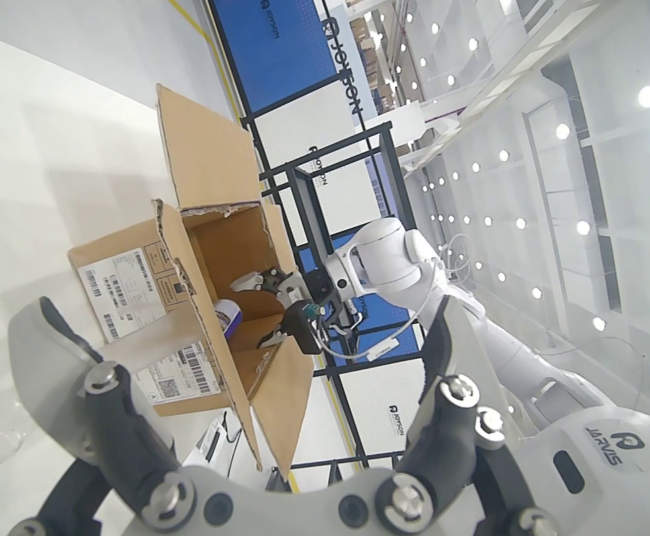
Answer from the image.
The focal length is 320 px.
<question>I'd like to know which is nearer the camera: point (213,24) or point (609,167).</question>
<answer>point (213,24)</answer>
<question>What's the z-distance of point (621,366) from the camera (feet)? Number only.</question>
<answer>13.8</answer>
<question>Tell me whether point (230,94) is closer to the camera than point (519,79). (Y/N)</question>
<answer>Y</answer>
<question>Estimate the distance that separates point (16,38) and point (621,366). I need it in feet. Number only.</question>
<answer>20.5</answer>
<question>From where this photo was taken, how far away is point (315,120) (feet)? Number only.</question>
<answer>10.4</answer>
